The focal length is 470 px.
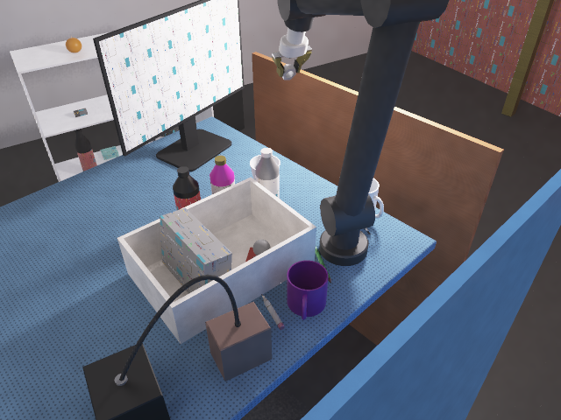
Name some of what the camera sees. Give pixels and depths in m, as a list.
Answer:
- monitor (173, 77): 1.384 m
- marker (273, 313): 1.045 m
- mug (307, 280): 1.105 m
- box (191, 248): 1.007 m

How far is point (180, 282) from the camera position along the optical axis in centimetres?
111.4

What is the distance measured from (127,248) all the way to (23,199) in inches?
21.69

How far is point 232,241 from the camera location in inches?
48.89

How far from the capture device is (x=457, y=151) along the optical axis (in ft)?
4.373

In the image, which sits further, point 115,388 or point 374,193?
point 374,193

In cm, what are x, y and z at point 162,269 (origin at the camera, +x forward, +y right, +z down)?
(116.3, -29.1, 14.8)

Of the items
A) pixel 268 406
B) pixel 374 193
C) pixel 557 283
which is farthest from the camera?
pixel 557 283

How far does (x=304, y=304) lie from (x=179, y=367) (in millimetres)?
285

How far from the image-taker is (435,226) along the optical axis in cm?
151.4

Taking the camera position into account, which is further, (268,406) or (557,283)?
(557,283)

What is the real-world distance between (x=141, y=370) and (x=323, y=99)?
1.097 m

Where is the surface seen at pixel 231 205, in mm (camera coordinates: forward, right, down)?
(1255, -129, -13)

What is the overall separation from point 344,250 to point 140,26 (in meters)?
0.781

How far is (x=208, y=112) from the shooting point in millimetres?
2667

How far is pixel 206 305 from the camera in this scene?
0.990 meters

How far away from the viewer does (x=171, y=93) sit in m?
1.402

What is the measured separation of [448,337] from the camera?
71.3 cm
